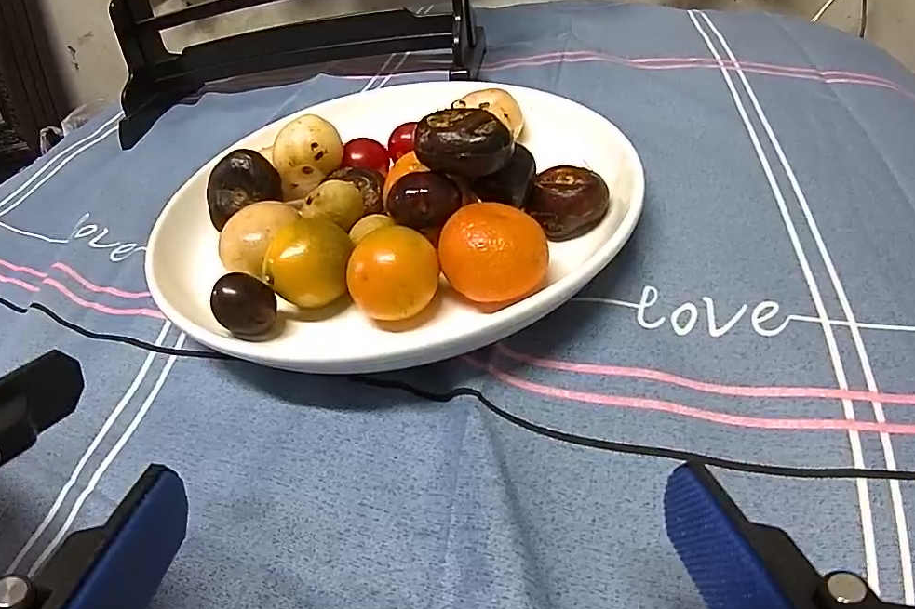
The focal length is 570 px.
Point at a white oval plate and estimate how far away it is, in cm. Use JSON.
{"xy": [563, 132], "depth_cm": 32.0}
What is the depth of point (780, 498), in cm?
15.2
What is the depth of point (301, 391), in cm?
22.9
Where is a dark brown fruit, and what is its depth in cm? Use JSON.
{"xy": [568, 199], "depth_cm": 25.5}
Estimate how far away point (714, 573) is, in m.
0.082
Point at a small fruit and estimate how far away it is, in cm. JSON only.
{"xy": [392, 266], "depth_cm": 22.2}
